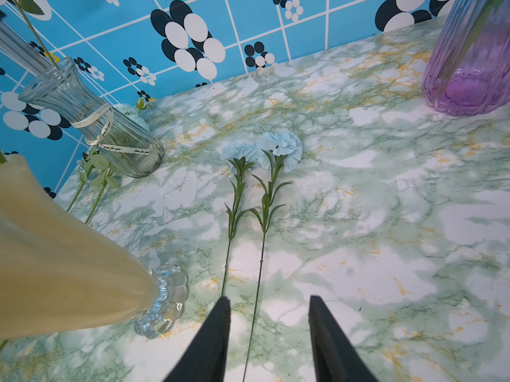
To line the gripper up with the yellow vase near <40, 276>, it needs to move 7 in left.
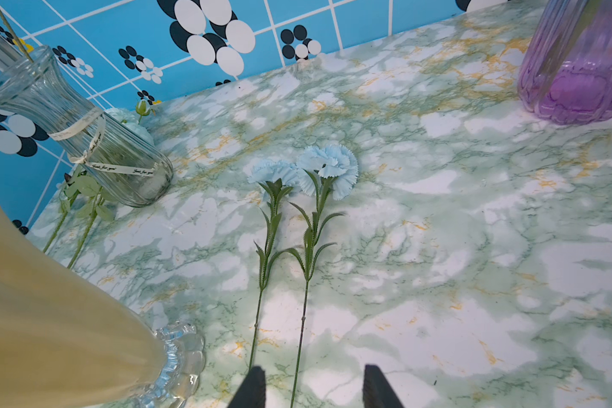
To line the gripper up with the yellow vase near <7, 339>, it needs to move 7 in left.
